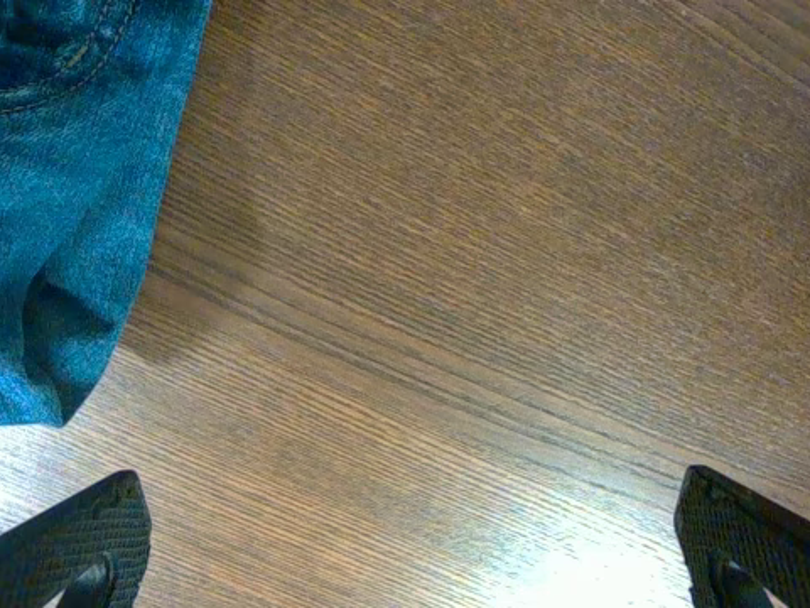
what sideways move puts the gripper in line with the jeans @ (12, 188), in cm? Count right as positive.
-10.8
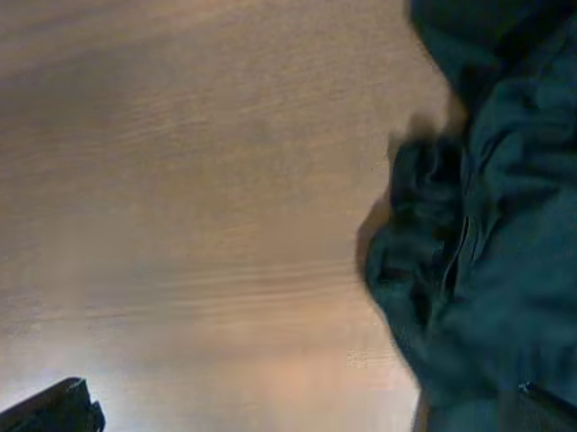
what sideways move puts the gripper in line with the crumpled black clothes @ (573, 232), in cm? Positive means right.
21.4
